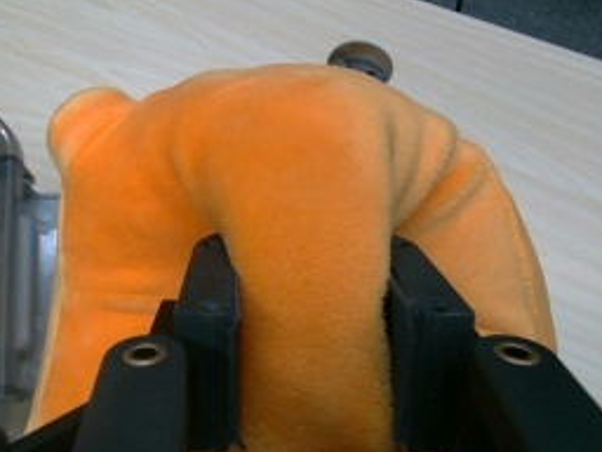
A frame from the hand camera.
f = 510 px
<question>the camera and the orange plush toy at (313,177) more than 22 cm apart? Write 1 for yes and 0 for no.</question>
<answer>0</answer>
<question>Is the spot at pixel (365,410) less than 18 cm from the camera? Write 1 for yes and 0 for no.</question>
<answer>1</answer>
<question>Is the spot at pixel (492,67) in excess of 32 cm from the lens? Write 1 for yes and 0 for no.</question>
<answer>1</answer>
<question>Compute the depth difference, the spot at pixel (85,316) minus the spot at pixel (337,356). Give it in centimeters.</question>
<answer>5.4</answer>
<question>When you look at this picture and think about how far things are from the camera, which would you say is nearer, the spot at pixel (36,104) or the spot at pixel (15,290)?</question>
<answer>spot at pixel (15,290)</answer>
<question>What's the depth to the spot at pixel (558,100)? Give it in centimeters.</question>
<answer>39.4</answer>
